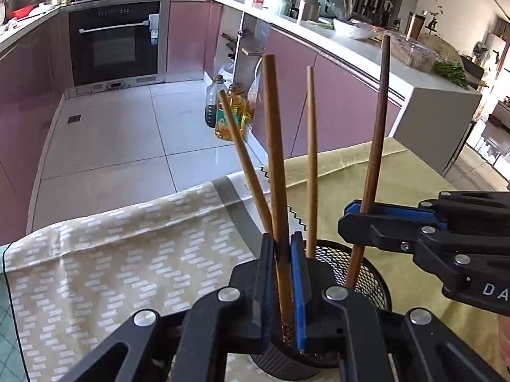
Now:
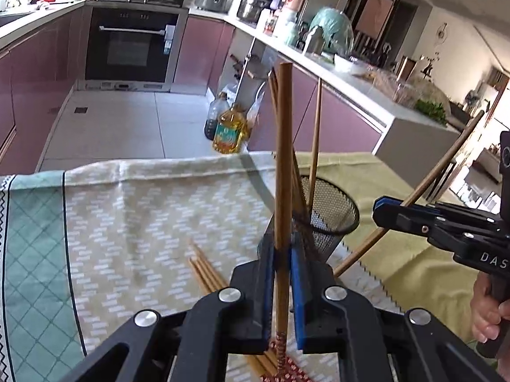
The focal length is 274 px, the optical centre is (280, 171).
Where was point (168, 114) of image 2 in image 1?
[165, 107]
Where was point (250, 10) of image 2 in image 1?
out of view
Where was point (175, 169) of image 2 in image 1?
[127, 225]
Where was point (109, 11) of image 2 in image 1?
[86, 12]
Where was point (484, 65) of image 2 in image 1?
[488, 15]
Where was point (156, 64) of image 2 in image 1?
[146, 57]
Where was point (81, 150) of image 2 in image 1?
[78, 162]
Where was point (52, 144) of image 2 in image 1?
[48, 161]
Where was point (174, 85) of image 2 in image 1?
[169, 74]
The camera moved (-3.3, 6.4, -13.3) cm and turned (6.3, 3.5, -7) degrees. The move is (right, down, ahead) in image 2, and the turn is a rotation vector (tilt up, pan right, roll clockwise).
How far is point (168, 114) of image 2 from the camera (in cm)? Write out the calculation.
In image 1: (165, 107)
Lens distortion: too large to triangulate
Depth ≈ 196.0 cm
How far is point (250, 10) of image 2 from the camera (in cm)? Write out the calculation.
In image 1: out of view, so can't triangulate
Depth ≈ 186.4 cm
